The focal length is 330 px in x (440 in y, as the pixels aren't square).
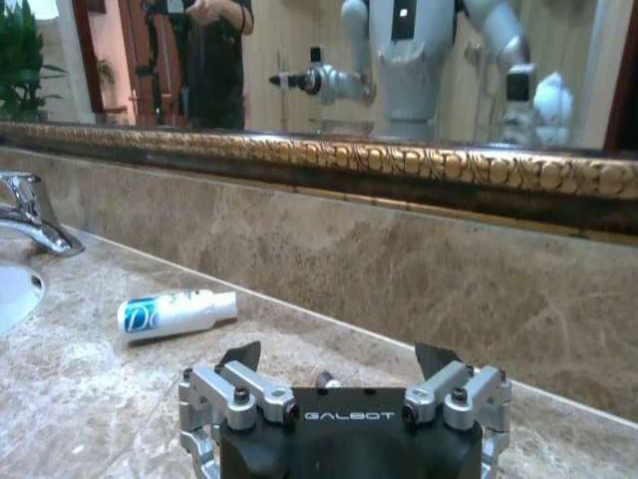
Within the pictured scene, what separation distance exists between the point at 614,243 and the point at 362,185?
22.3 cm

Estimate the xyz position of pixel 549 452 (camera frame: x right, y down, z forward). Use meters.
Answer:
(0.189, 0.128, 0.267)

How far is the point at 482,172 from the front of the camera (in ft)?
0.956

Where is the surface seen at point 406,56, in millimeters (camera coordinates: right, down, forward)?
(272, -462, 1048)

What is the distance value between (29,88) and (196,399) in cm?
145.3

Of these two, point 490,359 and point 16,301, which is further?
point 16,301

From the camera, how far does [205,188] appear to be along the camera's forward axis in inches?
19.34

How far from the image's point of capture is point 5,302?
521mm

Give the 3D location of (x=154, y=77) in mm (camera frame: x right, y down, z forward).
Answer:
(-784, -591, 1502)

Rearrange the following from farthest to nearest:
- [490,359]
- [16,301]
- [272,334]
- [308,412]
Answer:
[16,301]
[272,334]
[490,359]
[308,412]

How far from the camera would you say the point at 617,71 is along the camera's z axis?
1.060 m

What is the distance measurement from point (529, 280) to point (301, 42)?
244.2 cm

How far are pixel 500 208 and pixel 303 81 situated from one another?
84.0 centimetres

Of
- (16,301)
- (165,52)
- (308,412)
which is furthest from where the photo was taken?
(165,52)

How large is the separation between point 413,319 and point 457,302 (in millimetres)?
49

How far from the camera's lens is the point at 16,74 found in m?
1.125

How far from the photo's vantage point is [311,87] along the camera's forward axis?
3.511ft

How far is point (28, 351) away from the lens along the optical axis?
0.402m

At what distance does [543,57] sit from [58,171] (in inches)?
89.39

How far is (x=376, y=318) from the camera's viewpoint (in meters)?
0.384

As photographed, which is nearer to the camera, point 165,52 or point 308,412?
point 308,412

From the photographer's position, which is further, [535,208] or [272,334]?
[272,334]

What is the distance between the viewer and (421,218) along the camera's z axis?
1.103 ft
